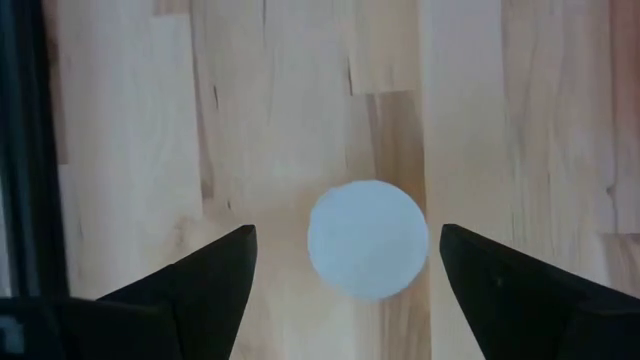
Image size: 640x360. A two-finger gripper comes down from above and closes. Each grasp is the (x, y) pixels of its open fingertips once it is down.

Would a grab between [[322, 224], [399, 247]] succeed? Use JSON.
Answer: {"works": false, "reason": "too_narrow"}

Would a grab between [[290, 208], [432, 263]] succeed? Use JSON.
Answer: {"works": true}

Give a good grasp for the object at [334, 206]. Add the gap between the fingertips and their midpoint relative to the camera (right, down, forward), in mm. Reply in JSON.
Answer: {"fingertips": [[295, 236], [438, 216]], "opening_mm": 66, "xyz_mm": [20, 20, 149]}

